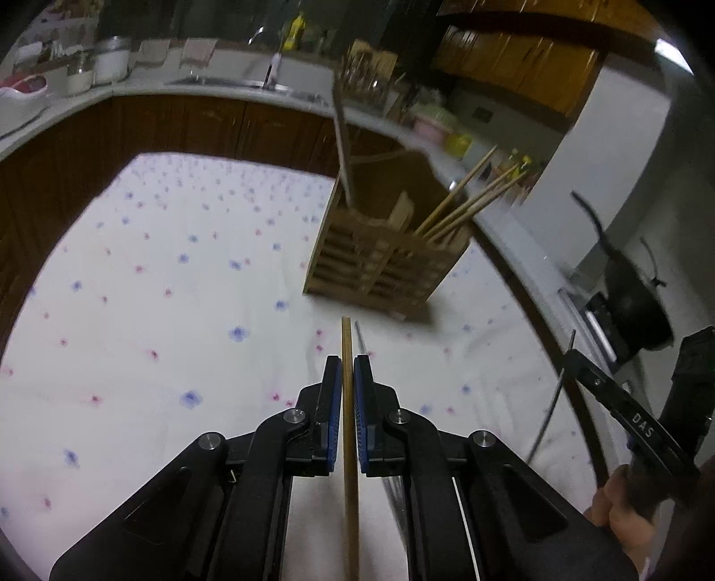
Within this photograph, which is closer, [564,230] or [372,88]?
[564,230]

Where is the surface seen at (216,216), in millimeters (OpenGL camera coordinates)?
(-180, 109, -350)

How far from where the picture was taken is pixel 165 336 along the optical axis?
0.213 metres

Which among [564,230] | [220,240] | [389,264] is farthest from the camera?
[564,230]

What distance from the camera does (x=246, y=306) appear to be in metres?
0.271

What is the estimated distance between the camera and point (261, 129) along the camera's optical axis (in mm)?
1018

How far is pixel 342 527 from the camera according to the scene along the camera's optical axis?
0.157 metres

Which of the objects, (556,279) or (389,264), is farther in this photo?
(556,279)

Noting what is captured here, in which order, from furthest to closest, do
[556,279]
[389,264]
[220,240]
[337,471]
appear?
1. [556,279]
2. [220,240]
3. [389,264]
4. [337,471]

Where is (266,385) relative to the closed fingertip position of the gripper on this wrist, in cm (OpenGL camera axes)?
(-6.7, -4.4, -9.2)

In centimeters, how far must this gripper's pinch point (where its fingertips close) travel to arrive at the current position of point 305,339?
14.6

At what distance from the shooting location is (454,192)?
28.1cm

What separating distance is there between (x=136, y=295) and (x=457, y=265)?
1.676ft

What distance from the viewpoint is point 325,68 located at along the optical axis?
121.6 centimetres

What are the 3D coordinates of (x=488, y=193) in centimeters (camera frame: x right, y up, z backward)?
(16.0, 11.1, -26.1)

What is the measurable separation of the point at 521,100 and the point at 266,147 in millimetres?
1178

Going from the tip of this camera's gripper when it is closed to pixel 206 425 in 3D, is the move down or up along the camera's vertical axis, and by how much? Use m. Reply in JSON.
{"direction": "down", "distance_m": 0.068}

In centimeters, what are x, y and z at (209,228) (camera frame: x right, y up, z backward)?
(-17.9, 8.8, -32.9)

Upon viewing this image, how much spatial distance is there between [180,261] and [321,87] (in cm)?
157.1

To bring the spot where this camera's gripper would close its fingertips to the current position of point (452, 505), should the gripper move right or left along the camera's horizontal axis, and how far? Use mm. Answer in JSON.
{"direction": "right", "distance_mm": 23}

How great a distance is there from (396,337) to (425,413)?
0.315 feet

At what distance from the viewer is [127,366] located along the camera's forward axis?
17.7 cm

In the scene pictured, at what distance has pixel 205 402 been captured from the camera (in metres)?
0.191

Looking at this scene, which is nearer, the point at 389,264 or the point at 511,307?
the point at 389,264

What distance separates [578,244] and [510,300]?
17.81 inches

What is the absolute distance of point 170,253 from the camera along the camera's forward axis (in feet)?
0.906

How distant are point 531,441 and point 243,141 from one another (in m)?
1.364
